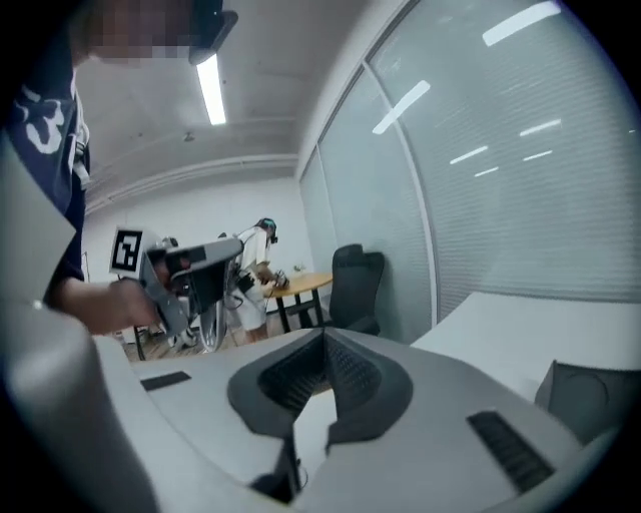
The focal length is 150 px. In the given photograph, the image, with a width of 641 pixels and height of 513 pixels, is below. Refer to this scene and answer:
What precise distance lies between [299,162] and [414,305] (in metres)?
2.64

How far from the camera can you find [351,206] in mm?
1356

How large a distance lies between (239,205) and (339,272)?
233.1 centimetres

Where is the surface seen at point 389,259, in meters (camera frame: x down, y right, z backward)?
(0.033, 0.473, -1.036)

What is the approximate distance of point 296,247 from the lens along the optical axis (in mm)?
2760

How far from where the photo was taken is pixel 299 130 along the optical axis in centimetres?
209.6

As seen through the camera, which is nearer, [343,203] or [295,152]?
[343,203]

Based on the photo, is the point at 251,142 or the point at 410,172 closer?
the point at 410,172

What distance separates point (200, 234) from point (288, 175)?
204.5 centimetres

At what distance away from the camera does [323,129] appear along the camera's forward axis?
4.695 feet

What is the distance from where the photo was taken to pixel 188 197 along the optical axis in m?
2.30

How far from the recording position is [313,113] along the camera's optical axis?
1.56 meters

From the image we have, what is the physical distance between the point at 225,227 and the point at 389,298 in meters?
2.82

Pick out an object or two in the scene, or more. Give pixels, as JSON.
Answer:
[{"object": "person", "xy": [254, 266]}, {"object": "black box", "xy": [593, 392]}]

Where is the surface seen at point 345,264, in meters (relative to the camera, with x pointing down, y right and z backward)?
(0.082, 0.187, -1.281)

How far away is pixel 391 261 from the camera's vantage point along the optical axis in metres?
1.02

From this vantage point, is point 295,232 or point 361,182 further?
point 295,232

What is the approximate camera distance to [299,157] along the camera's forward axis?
2349 mm
